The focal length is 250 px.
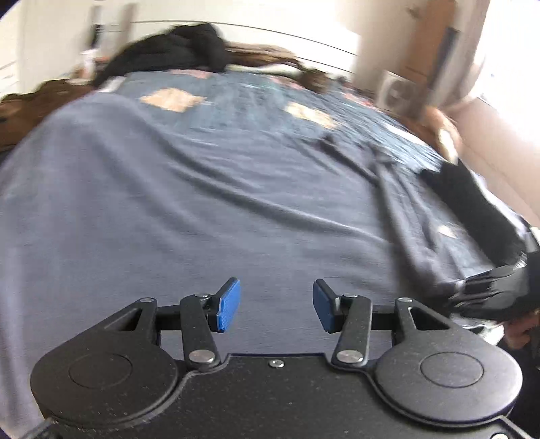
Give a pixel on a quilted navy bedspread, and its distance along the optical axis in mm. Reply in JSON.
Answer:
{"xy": [263, 98], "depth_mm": 919}

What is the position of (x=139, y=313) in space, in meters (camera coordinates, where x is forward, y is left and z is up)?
(0.083, 0.053, -0.035)

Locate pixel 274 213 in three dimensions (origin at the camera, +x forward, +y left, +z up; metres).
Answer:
(0.406, 0.003, 0.015)

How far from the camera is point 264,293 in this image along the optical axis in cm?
29.4

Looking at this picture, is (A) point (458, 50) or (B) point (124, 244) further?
(A) point (458, 50)

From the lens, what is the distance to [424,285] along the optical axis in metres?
0.33

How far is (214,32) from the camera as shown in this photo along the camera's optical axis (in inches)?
44.15

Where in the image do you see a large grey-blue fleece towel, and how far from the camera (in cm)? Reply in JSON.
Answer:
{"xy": [162, 202], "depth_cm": 36.4}

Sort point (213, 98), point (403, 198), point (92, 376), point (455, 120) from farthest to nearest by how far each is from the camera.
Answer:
1. point (455, 120)
2. point (213, 98)
3. point (403, 198)
4. point (92, 376)

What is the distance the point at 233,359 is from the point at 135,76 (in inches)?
51.56

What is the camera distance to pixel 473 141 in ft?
4.34

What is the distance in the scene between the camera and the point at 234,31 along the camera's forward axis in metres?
1.31

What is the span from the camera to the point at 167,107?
663 mm

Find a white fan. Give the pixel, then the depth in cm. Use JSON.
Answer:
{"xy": [397, 91], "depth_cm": 166.0}

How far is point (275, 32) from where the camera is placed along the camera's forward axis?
4.544 feet

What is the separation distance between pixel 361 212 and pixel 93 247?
458 millimetres

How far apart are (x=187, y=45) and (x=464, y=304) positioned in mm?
1545

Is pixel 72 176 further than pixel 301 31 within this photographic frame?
No

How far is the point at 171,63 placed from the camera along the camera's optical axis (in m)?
1.04

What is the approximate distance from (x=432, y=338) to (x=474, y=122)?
1.99m
